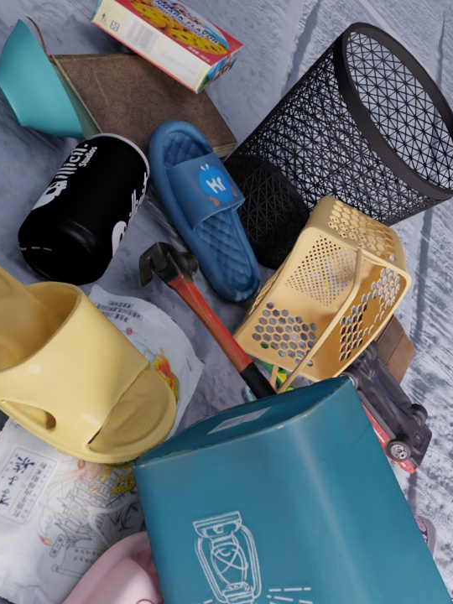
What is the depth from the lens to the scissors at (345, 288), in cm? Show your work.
Opposite edges: (362, 253), (325, 326)
Real size across the view: about 10.8 cm
Apparent size = sqrt((362 - 325)^2 + (326 - 253)^2) = 82 px
Focal length: about 770 px
Depth = focal length * real size / apparent size = 770 * 10.8 / 82 = 101.4 cm
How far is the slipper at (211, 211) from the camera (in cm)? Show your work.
Opposite edges: (159, 125), (257, 291)
Real size across the view: about 21.2 cm
Apparent size = sqrt((257 - 159)^2 + (291 - 125)^2) = 193 px
Depth = focal length * real size / apparent size = 770 * 21.2 / 193 = 84.6 cm
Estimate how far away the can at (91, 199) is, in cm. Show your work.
Opposite edges: (131, 141), (43, 279)
Real size across the view: about 15.3 cm
Apparent size = sqrt((131 - 43)^2 + (279 - 141)^2) = 164 px
Depth = focal length * real size / apparent size = 770 * 15.3 / 164 = 71.8 cm
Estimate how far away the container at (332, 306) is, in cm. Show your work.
Opposite edges: (380, 222), (272, 384)
Real size across the view: about 20.4 cm
Apparent size = sqrt((380 - 272)^2 + (384 - 222)^2) = 195 px
Depth = focal length * real size / apparent size = 770 * 20.4 / 195 = 80.6 cm
